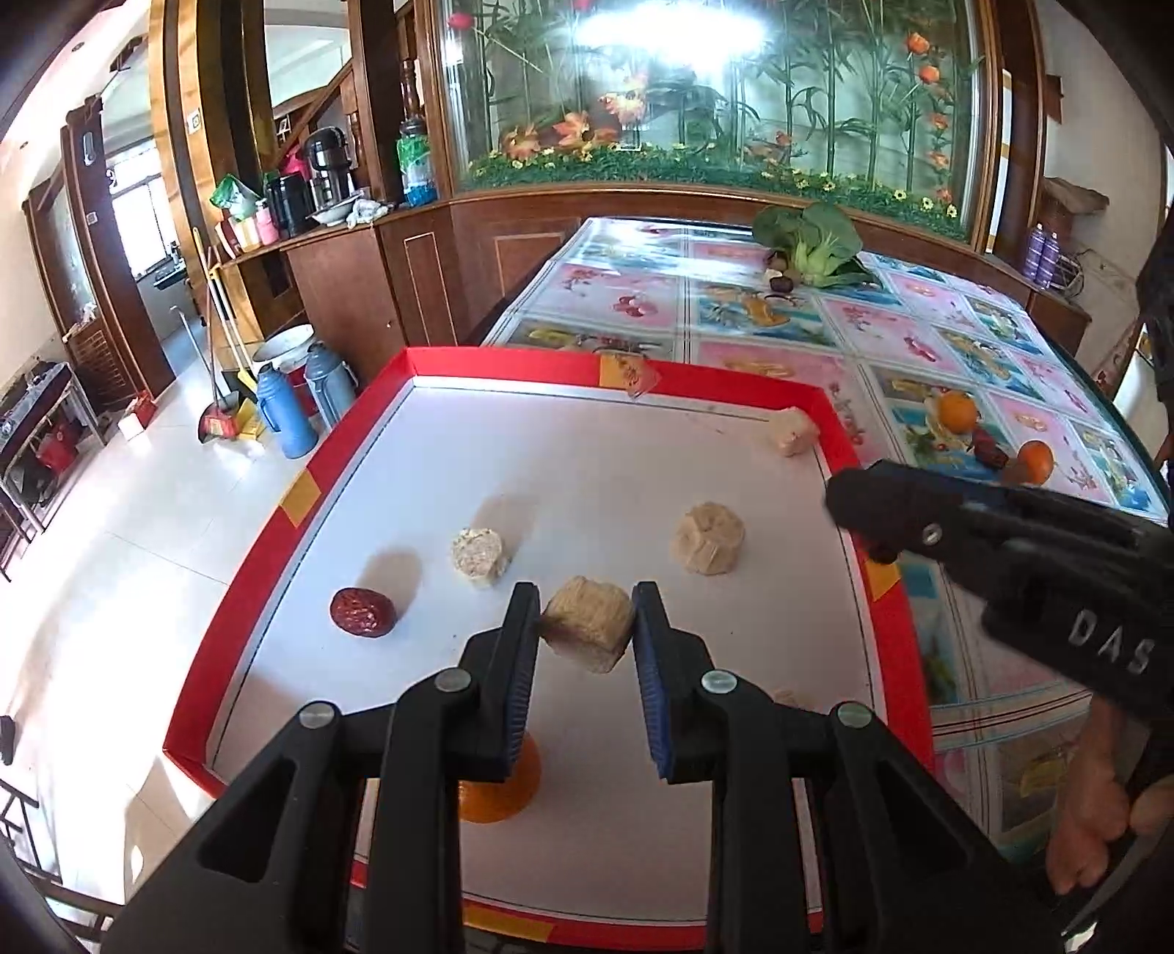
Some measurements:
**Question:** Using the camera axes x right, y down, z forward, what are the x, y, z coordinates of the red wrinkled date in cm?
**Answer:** (-7.8, 4.6, 14.3)

